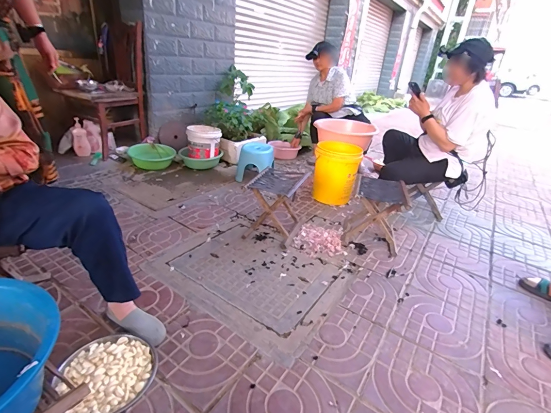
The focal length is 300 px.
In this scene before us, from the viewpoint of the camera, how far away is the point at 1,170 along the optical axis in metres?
0.799

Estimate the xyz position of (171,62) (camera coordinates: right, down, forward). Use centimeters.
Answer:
(-79.6, -110.0, 233.0)

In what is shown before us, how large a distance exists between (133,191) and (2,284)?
142.6 cm

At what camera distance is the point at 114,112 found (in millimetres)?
2250

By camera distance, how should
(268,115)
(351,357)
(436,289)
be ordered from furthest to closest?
(268,115) → (436,289) → (351,357)

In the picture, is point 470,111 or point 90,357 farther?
point 470,111

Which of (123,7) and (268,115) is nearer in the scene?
(123,7)

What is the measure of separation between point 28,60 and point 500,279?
2.877 meters

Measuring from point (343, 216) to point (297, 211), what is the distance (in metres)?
0.288

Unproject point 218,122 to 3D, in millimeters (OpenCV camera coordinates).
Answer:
(-511, -750, 2732)

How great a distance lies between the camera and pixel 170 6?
2208 millimetres

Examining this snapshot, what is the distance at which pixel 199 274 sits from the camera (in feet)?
4.237

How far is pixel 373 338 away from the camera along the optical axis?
3.566 ft

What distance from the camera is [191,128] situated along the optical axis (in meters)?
2.312

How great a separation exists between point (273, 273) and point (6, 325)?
93.4cm

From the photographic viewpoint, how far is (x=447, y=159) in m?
1.790

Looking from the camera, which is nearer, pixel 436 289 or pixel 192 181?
pixel 436 289

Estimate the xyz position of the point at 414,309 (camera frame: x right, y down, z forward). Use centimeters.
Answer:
(56.3, 41.4, 123.1)

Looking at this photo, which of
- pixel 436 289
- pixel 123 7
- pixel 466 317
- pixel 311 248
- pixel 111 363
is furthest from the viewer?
pixel 123 7

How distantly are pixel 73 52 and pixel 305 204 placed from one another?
2.047 meters

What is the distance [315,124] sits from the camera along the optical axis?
2.290 meters

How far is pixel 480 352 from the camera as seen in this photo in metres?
1.073

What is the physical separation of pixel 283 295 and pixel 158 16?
211.5cm
